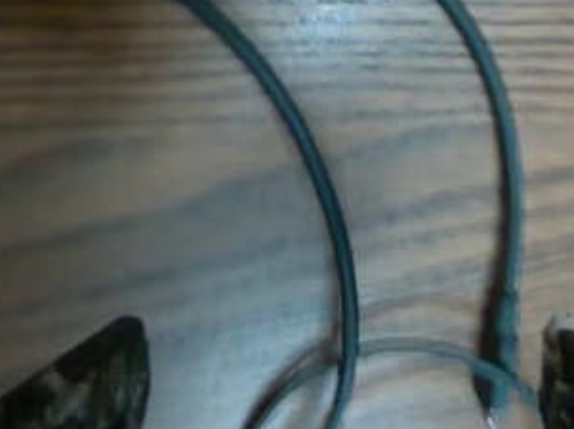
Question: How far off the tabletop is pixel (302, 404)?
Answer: 0.0 centimeters

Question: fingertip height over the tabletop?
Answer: 6.2 centimeters

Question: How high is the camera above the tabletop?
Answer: 14.2 centimeters

